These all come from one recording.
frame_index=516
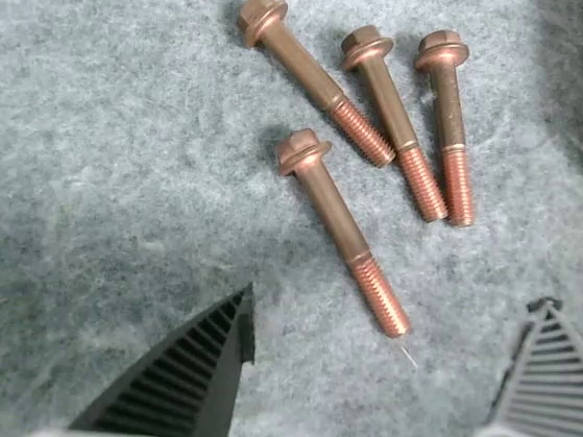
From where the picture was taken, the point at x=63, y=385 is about 5 in away.
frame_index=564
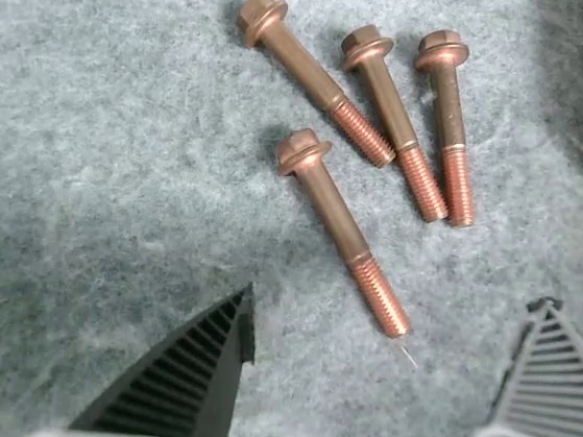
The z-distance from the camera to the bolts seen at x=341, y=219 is 6 in.
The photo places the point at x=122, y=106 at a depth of 6 in.
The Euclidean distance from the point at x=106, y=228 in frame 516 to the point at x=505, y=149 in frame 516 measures 6 in.
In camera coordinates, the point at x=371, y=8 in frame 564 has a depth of 8 in.
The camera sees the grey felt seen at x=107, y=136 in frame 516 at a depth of 6 in.
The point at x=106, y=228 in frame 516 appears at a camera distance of 6 in.
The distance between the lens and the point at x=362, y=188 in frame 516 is 7 in.
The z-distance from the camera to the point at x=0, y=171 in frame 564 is 6 in.
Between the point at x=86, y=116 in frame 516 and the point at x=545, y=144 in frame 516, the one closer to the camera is the point at x=86, y=116 in frame 516.
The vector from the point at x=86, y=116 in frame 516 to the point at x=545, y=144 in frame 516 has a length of 7 in.
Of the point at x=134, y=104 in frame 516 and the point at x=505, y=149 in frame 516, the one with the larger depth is the point at x=505, y=149 in frame 516.
